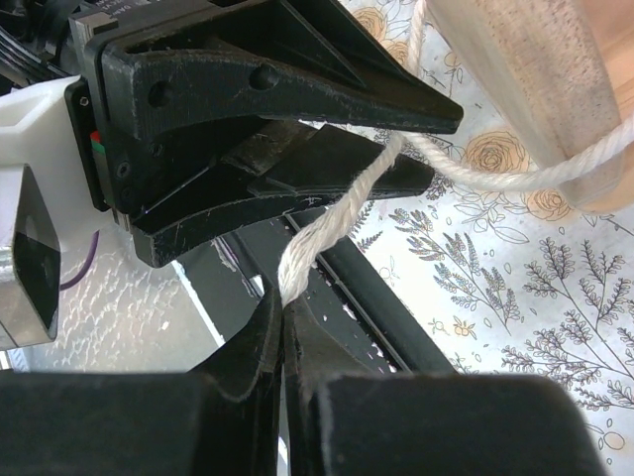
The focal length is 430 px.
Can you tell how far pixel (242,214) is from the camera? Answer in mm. 168
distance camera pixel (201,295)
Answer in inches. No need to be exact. 16
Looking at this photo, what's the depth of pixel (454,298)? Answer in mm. 292
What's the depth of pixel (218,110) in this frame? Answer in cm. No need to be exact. 13
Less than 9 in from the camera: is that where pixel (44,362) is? Nope.
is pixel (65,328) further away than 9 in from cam Yep.
